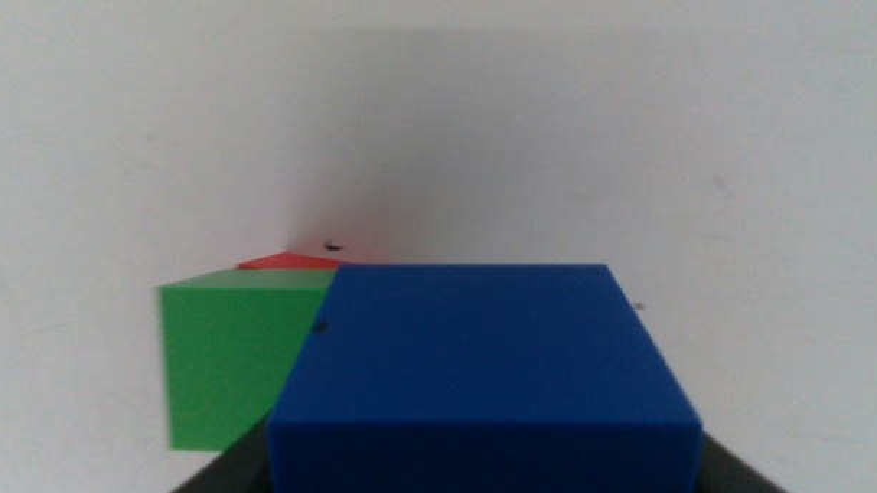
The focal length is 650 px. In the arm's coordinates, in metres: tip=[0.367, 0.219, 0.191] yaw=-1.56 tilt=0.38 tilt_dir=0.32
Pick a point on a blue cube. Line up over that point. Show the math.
Blue cube: pixel (485, 402)
Spot straight below the gripper: (466, 438)
Gap right in the picture ≈ 0.006 m
Gap up in the picture ≈ 0.014 m
Picture right, in the arm's axes = (cos(yaw), sin(yaw)) = (cos(-1.56), sin(-1.56)) = (0.011, -1.000)
Picture up, in the arm's axes = (-sin(yaw), cos(yaw)) = (1.000, 0.011)
Move = gap right · picture right + gap up · picture up = 0.006 · (0.011, -1.000) + 0.014 · (1.000, 0.011) = (0.014, -0.006) m
Target = tip + move = (0.367, 0.219) + (0.014, -0.006) = (0.381, 0.213) m
Length of the move = √(0.014² + (-0.006)²) = 0.015 m
Lined up to begin with (within 0.02 m)? 0.015 < 0.02, so yes
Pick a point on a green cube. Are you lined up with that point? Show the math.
Green cube: pixel (238, 312)
Spot straight below the gripper: (466, 438)
Gap right in the picture ≈ -0.066 m
Gap up in the picture ≈ 0.019 m
Picture right, in the arm's axes = (cos(yaw), sin(yaw)) = (cos(-1.56), sin(-1.56)) = (0.011, -1.000)
Picture up, in the arm's axes = (-sin(yaw), cos(yaw)) = (1.000, 0.011)
Move = gap right · picture right + gap up · picture up = -0.066 · (0.011, -1.000) + 0.019 · (1.000, 0.011) = (0.018, 0.066) m
Target = tip + move = (0.367, 0.219) + (0.018, 0.066) = (0.385, 0.285) m
Length of the move = √(0.018² + 0.066²) = 0.068 m
Lined up (within 0.02 m)? 0.068 ≥ 0.02, so no
